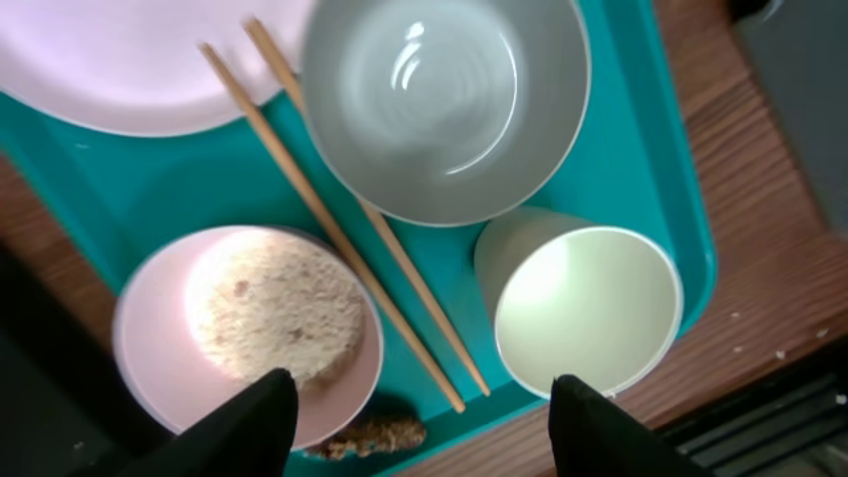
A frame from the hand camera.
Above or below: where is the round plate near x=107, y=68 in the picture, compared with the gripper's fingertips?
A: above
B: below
A: above
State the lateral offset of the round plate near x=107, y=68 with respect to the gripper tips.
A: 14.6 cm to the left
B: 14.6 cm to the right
A: 14.6 cm to the left
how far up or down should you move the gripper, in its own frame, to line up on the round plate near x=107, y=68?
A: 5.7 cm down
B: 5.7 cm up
B: 5.7 cm up
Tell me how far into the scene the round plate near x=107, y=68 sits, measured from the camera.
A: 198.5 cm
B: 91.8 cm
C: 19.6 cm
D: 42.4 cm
C: 19.6 cm
